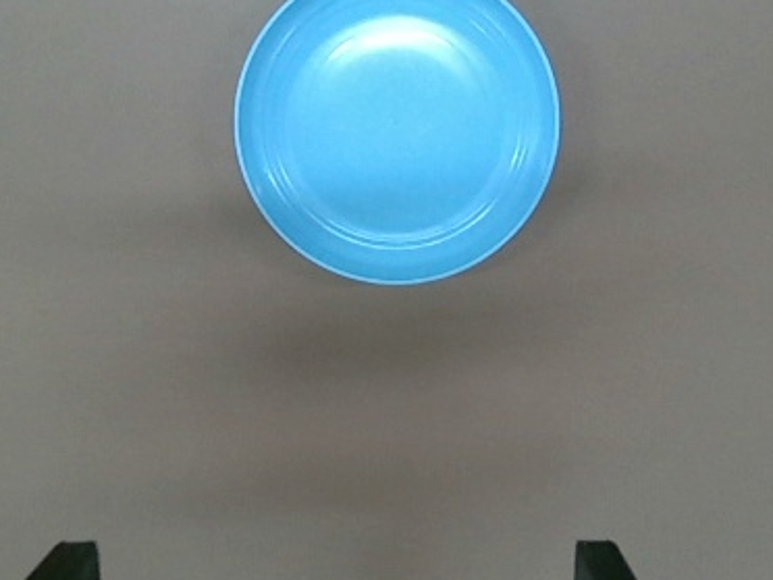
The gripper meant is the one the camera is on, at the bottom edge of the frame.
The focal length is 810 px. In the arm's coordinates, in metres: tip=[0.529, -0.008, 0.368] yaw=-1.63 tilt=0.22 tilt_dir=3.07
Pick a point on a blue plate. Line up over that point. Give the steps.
Blue plate: pixel (400, 104)
Where the gripper would land: (374, 177)
Gap right in the picture ~ 0.017 m
Gap up in the picture ~ 0.045 m
Picture right, in the arm's axes = (cos(yaw), sin(yaw)) = (cos(-1.63), sin(-1.63)) = (-0.059, -0.998)
Picture up, in the arm's axes = (-sin(yaw), cos(yaw)) = (0.998, -0.059)
Move = gap right * picture right + gap up * picture up = 0.017 * (-0.059, -0.998) + 0.045 * (0.998, -0.059) = (0.044, -0.020) m
Goal = tip + move = (0.529, -0.008) + (0.044, -0.020) = (0.573, -0.028) m
Length of the move = sqrt(0.044**2 + (-0.020)**2) = 0.048 m
Already lined up (within 0.02 m)? 0.048 >= 0.02, so no
